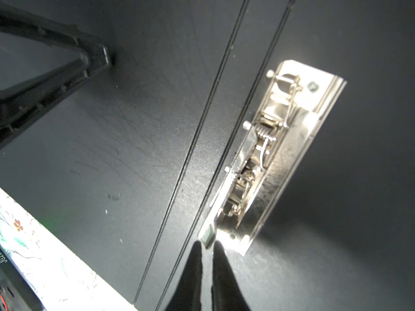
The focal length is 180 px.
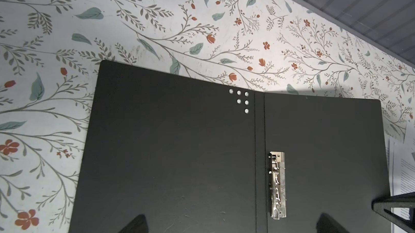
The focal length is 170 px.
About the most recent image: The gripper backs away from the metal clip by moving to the left.
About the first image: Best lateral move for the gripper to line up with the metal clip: right.
